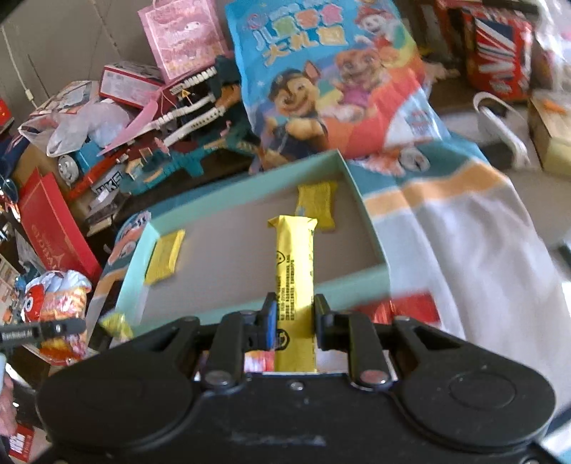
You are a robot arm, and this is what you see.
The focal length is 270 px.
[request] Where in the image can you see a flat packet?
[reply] (166, 255)
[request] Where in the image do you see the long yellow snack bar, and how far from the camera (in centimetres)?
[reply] (294, 271), 12.8 centimeters
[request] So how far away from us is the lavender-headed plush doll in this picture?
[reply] I can't tell, because I don't see any lavender-headed plush doll.
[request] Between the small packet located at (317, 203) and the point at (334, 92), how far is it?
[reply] 21.8 centimeters.
